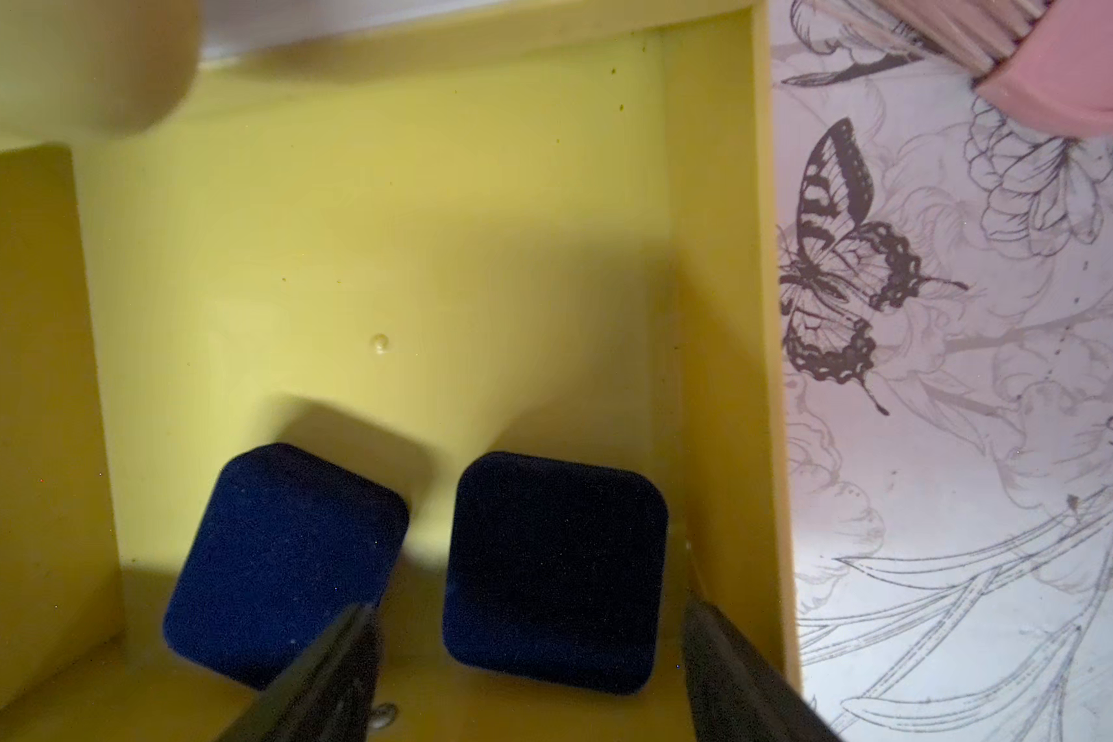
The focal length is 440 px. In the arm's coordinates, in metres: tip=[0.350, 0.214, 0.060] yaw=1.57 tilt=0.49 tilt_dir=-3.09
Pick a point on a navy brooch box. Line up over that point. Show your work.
Navy brooch box: at (553, 572)
Going straight down, the gripper lands at: (535, 579)
Error right in the image ≈ 0.005 m
Error up in the image ≈ 0.002 m
Image right, in the arm's axes = (cos(yaw), sin(yaw)) = (cos(1.57), sin(1.57)) = (0.001, 1.000)
Image up, in the arm's axes = (-sin(yaw), cos(yaw)) = (-1.000, 0.001)
Move = error right × image right + error up × image up = 0.005 × (0.001, 1.000) + 0.002 × (-1.000, 0.001) = (-0.002, 0.005) m
Target = tip + move = (0.350, 0.214) + (-0.002, 0.005) = (0.348, 0.219) m
Distance to move = √((-0.002)² + 0.005²) = 0.005 m
Lined up to begin with (within 0.02 m)? 0.005 < 0.02, so yes
